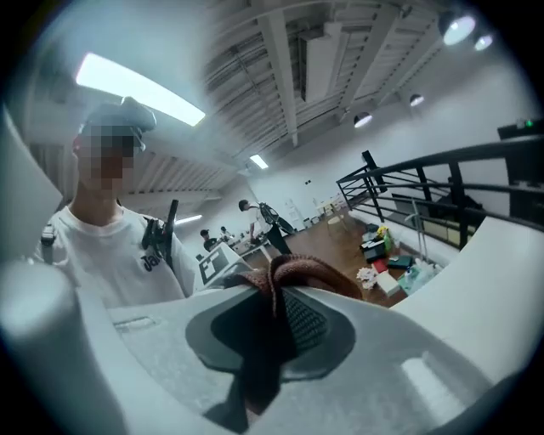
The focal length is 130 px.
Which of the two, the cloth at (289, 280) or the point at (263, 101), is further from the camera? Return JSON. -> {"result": "point at (263, 101)"}
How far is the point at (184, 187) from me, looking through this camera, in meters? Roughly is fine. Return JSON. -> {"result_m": 3.2}
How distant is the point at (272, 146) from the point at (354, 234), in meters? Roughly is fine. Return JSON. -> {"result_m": 3.6}
